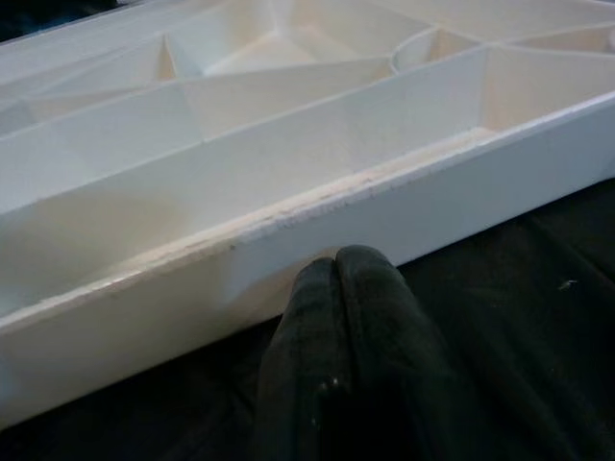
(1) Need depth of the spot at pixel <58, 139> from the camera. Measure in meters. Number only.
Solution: 0.125
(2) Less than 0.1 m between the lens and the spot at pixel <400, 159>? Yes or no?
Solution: No
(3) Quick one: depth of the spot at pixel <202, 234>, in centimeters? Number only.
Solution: 13.3
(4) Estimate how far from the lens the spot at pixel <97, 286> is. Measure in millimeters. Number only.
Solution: 73
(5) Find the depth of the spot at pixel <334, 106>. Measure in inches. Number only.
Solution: 4.7
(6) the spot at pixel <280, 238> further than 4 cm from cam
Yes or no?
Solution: Yes
